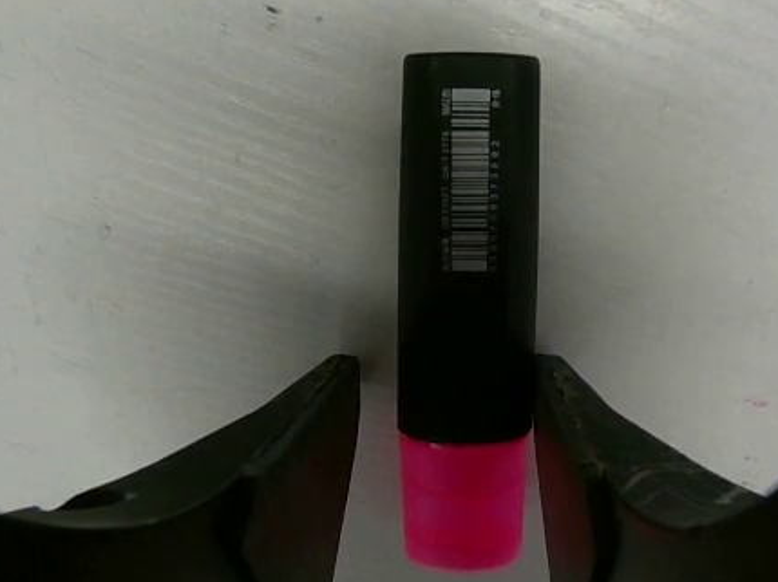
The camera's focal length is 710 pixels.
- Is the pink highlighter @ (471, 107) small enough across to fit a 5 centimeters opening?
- Yes.
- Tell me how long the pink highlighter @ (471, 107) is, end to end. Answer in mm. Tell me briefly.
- At full length, the pink highlighter @ (471, 107) measures close to 99 millimeters.
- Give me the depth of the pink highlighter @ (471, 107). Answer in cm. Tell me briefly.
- The pink highlighter @ (471, 107) lies at roughly 11.8 centimeters from the camera.
